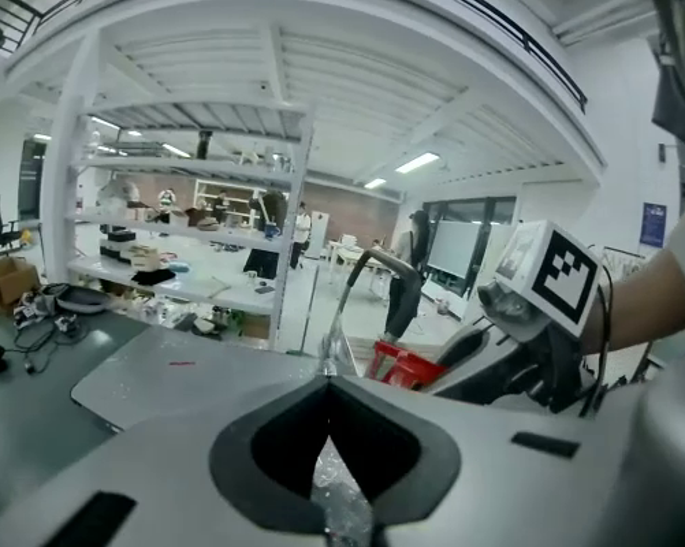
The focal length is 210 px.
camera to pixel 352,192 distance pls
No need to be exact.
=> 507 centimeters.
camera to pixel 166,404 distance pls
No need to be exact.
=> 53 centimeters.
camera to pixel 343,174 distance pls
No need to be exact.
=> 483 centimeters.
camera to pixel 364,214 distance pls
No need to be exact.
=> 522 centimeters.
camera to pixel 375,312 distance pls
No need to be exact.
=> 330 centimeters.
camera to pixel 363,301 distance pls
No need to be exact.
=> 368 centimeters.
